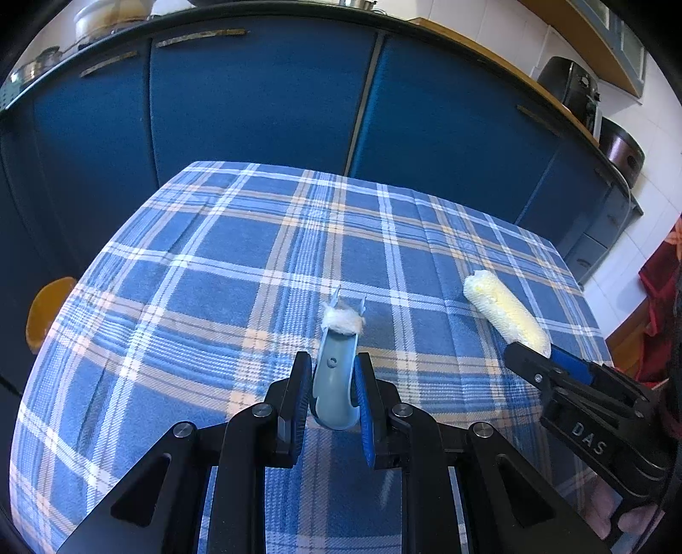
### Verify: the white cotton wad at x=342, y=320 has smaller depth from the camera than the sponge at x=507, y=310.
Yes.

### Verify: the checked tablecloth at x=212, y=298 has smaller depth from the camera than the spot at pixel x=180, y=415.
No.

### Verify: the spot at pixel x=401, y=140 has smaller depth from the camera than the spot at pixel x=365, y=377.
No.

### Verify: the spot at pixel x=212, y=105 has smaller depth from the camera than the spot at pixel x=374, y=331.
No.

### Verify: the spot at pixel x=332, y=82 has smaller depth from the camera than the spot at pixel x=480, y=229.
No.

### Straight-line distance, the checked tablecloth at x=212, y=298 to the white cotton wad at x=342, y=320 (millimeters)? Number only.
81

